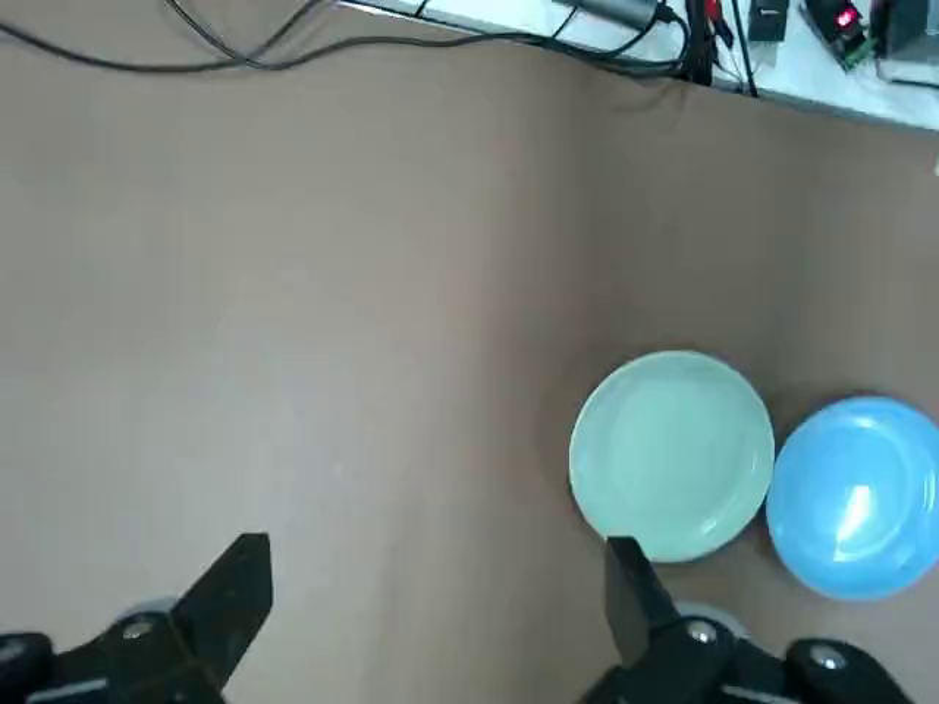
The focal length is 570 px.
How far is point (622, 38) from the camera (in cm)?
54.6
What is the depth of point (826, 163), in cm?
56.3
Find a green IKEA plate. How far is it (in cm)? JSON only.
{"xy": [672, 443], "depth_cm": 55.0}
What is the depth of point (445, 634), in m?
0.549
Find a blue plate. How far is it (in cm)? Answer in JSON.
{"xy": [853, 517], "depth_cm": 55.4}
